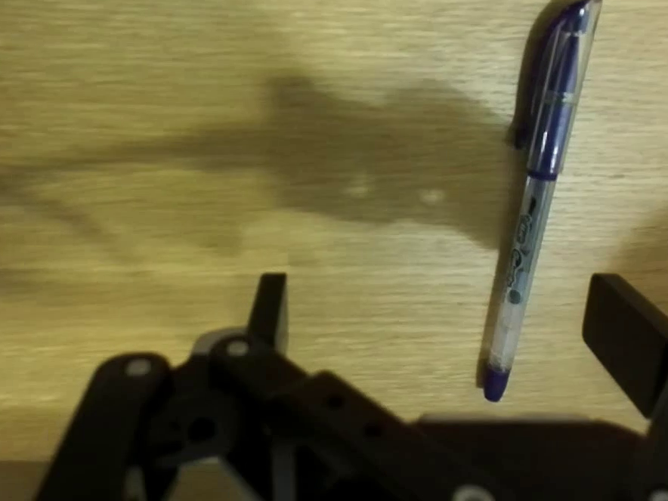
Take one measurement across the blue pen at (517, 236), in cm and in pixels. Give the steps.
True span ≈ 12.9 cm
Edge pixels: (486, 363), (576, 1)
Apparent span = √((576 - 486)² + (363 - 1)²) = 373 px
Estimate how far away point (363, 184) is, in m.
0.184
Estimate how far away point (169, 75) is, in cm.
16.8
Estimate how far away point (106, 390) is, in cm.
10.0
